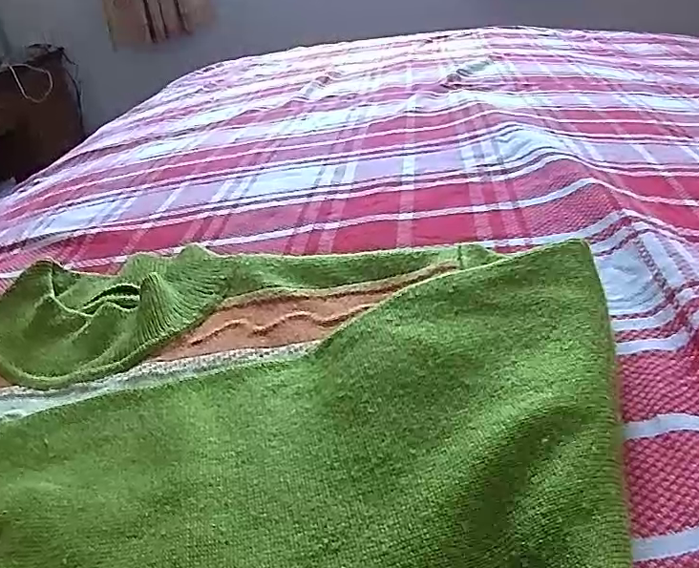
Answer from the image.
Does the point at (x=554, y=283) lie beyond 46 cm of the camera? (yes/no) no
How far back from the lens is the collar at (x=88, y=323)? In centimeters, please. 25.3 cm
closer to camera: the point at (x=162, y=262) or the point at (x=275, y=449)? the point at (x=275, y=449)
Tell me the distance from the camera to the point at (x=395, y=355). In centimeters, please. 17.2 cm
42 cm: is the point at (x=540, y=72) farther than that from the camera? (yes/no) yes
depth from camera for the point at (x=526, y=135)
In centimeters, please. 38.2 cm
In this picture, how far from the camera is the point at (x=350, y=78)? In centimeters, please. 71.4 cm
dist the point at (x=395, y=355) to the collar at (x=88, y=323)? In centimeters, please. 15.6 cm
